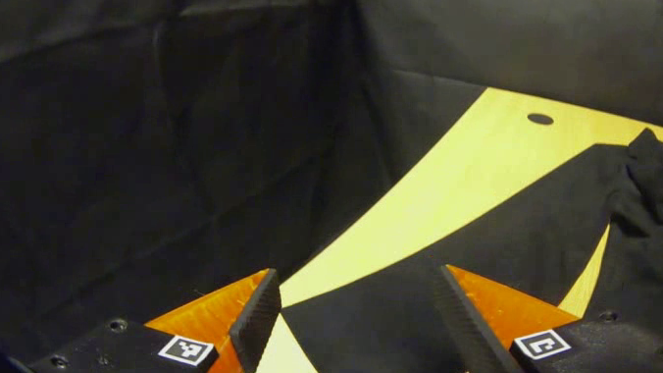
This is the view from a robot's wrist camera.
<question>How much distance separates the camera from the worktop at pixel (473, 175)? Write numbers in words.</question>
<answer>three hundred forty-one millimetres</answer>
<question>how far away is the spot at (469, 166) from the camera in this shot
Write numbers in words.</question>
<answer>three hundred fifty-six millimetres</answer>
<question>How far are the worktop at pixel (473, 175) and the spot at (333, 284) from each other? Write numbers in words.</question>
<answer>two hundred twenty-one millimetres</answer>
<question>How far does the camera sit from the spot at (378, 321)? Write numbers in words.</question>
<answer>two hundred two millimetres</answer>
